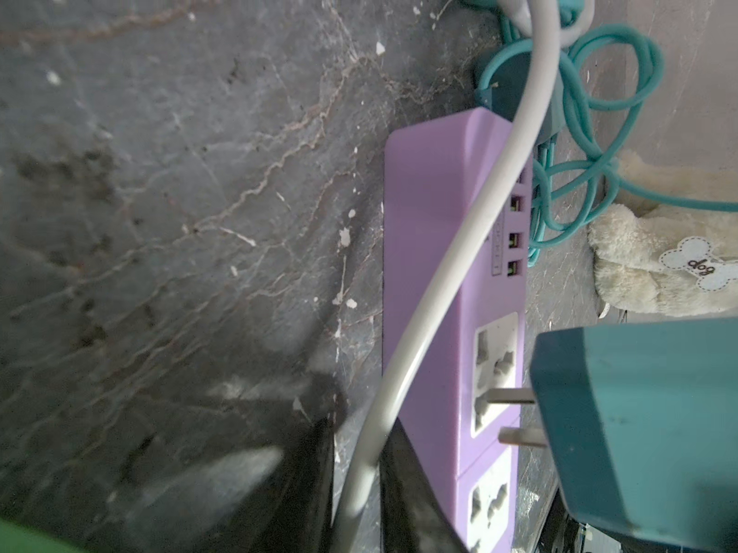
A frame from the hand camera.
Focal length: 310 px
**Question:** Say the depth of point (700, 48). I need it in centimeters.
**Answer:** approximately 38.2 centimeters

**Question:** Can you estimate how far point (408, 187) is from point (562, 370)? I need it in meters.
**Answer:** approximately 0.063 meters

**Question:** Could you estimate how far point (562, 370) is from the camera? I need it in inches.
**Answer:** approximately 3.0 inches

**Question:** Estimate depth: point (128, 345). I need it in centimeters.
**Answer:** approximately 6.0 centimeters

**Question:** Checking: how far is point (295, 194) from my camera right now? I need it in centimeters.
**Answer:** approximately 8.3 centimeters

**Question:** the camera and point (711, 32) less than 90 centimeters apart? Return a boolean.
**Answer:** true

